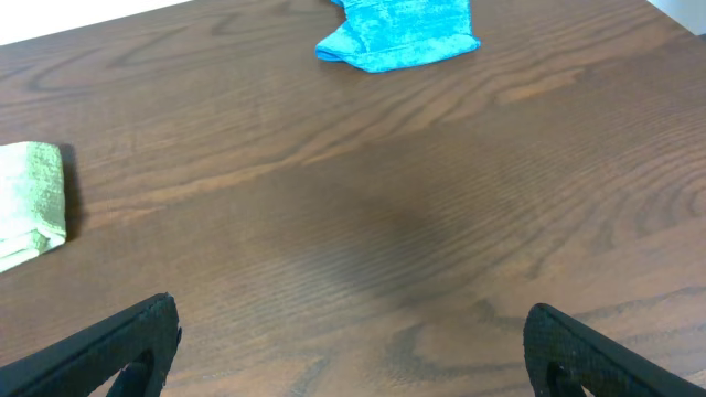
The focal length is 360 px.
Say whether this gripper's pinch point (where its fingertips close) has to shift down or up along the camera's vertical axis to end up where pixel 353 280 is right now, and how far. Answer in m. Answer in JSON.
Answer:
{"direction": "down", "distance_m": 0.036}

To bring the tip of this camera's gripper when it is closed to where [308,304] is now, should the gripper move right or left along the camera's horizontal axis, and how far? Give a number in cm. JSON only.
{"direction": "left", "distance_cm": 3.4}

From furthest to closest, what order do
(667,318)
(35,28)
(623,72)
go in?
1. (35,28)
2. (623,72)
3. (667,318)

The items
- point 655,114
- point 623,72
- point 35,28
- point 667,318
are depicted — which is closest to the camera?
point 667,318

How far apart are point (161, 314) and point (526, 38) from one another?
0.502 meters

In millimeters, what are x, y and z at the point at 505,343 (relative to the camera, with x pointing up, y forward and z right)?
(-112, 271, 119)

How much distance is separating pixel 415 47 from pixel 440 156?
0.492 feet

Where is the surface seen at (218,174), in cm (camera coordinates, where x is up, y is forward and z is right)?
(2.2, 36.4, -13.3)

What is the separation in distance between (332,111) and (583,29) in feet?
1.112

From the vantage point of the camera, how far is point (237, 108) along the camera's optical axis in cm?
40.8

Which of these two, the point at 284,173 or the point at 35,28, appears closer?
the point at 284,173

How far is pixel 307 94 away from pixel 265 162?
103mm

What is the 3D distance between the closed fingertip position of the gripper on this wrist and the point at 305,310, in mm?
208

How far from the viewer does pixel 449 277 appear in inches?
11.76

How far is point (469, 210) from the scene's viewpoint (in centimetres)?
32.9

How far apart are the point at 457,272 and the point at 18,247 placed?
0.373 metres

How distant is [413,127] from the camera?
0.382 meters

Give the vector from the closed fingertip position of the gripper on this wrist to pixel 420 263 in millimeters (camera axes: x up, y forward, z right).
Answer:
(-22, 212, 61)

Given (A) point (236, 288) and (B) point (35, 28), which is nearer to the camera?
(A) point (236, 288)

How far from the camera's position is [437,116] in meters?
0.387

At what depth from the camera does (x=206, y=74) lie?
1.448 feet

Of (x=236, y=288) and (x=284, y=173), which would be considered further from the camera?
(x=284, y=173)

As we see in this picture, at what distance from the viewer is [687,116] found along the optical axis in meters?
0.370

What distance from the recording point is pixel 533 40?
0.442m

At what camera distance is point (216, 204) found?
0.346 meters

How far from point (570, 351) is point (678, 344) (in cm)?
28.5

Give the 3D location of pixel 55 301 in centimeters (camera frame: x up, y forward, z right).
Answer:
(-9.1, 30.5, -25.4)
